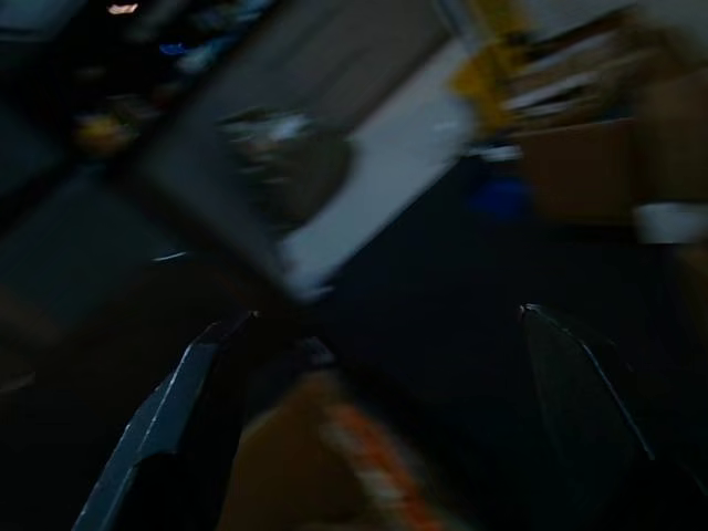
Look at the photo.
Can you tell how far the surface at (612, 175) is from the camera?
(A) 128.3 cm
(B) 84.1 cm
B
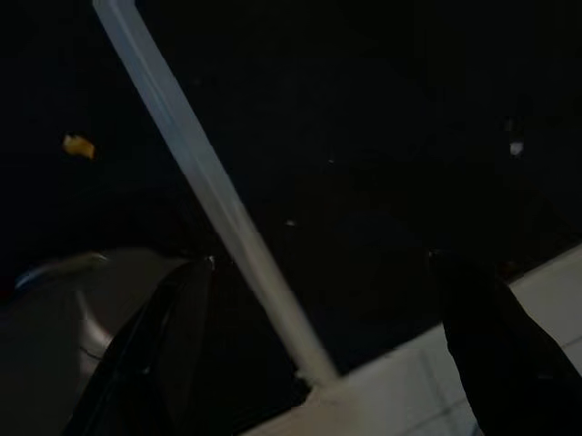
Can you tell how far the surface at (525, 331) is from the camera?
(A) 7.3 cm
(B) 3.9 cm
A
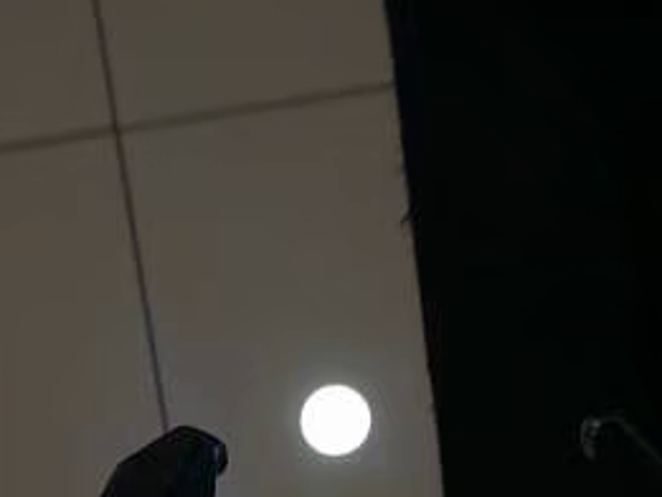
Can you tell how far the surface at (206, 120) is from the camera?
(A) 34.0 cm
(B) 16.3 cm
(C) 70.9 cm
C
